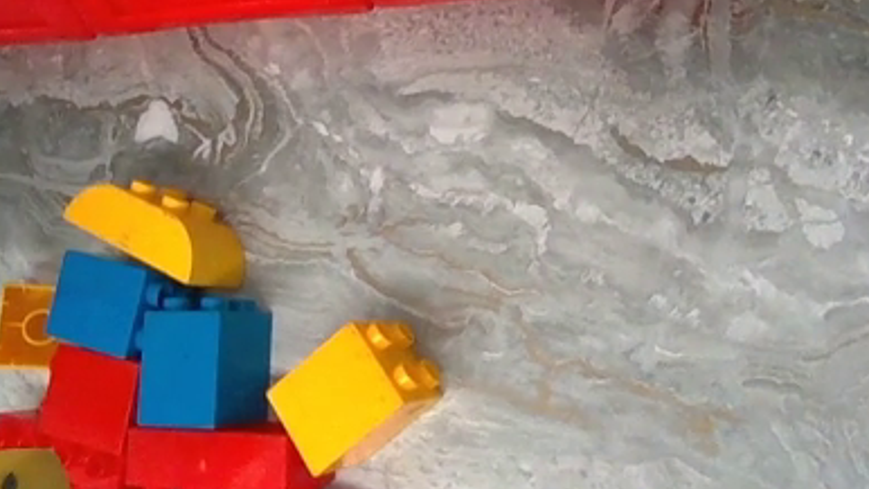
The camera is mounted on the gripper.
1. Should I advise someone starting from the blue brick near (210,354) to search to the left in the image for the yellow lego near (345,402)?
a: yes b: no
b
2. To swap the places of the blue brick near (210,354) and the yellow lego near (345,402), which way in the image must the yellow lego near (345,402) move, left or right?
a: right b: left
b
